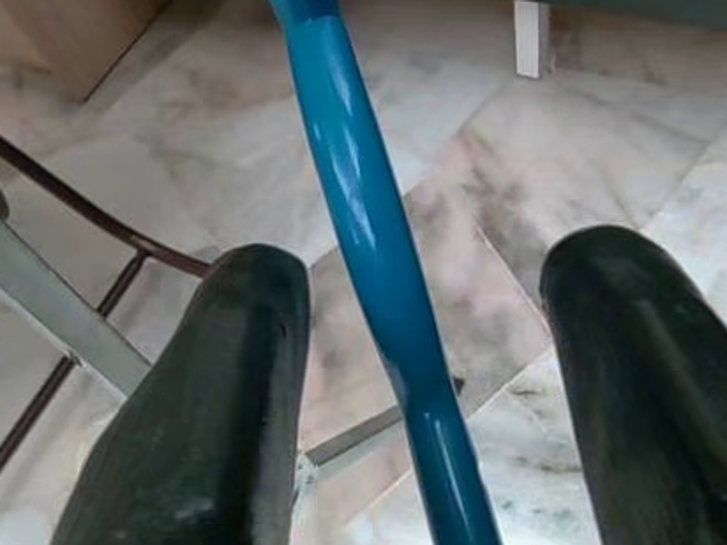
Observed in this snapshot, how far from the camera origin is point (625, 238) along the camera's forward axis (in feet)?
0.303

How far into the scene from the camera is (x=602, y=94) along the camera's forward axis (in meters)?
1.017

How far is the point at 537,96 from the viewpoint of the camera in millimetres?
1042

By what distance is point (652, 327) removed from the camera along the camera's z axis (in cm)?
7.4

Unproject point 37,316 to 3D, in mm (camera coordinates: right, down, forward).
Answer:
(-141, 19, 315)

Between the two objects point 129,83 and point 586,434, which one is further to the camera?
point 129,83

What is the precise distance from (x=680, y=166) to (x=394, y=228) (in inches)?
36.70

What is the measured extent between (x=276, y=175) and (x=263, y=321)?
1015 mm

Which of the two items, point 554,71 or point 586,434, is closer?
point 586,434

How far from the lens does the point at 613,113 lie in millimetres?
995

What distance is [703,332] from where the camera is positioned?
71 millimetres

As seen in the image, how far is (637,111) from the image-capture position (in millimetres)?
986

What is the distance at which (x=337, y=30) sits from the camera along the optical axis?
101 millimetres

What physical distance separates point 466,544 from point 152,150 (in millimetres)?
1147

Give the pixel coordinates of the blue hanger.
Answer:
(353,228)

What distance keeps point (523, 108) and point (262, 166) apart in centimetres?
40.3

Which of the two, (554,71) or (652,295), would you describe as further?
(554,71)

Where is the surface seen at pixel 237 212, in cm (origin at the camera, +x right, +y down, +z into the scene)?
(-18.5, -8.9, 105.8)
